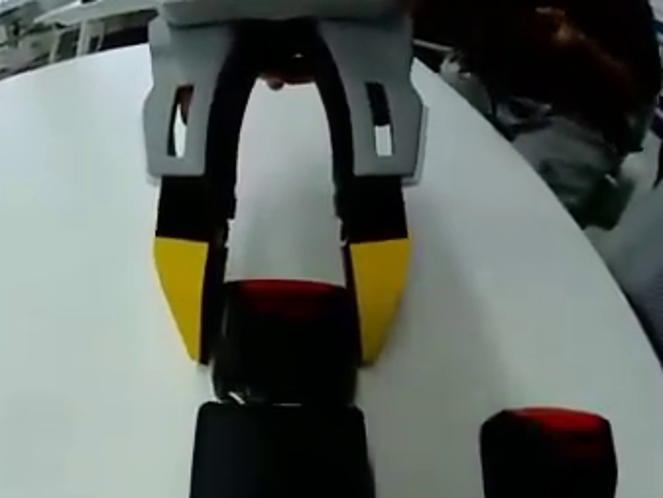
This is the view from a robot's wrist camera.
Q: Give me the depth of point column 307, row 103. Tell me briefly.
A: The range from the camera to point column 307, row 103 is 0.355 meters.
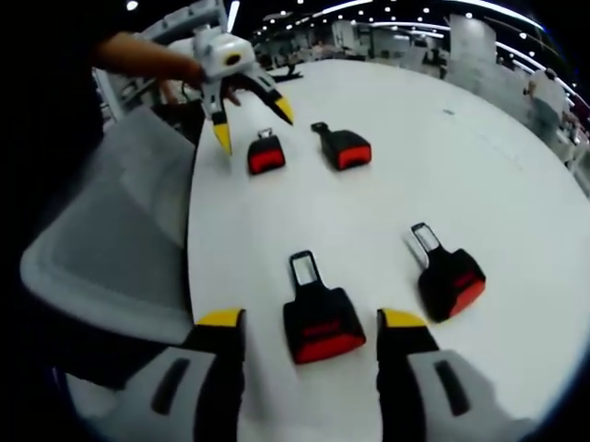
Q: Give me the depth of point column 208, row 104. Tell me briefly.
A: The range from the camera to point column 208, row 104 is 0.223 meters.
